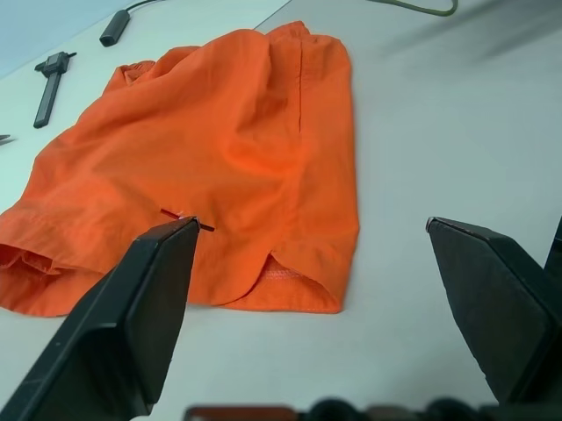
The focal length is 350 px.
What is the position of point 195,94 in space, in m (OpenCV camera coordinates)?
(-0.079, -0.109, 0.324)

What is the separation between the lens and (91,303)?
62 mm

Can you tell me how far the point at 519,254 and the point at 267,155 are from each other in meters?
0.216

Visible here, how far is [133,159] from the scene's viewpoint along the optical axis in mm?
280

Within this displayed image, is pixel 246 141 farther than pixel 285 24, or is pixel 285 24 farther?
pixel 285 24

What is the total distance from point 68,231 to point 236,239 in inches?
4.35

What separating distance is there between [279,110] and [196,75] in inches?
3.47

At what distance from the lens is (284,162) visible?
26.6 cm

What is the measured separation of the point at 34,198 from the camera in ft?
0.914

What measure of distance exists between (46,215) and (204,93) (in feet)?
0.558

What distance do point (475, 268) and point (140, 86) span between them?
0.319 m

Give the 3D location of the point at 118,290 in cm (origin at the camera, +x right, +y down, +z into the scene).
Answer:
(-3.0, 1.5, 6.4)

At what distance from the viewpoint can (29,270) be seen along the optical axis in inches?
9.79

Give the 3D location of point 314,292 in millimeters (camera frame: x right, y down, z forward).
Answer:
(19, 46, 193)

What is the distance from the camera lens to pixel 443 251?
95mm

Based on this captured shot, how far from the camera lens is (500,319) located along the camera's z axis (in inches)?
2.74

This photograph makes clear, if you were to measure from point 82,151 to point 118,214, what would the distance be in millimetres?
106

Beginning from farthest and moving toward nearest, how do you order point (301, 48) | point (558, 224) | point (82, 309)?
point (301, 48) → point (558, 224) → point (82, 309)

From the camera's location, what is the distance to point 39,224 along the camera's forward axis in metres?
0.229

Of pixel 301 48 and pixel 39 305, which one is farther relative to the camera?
pixel 301 48

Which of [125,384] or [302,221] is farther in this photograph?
[302,221]

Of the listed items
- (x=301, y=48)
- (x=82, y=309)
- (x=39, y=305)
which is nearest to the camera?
(x=82, y=309)

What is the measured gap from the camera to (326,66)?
0.330 meters
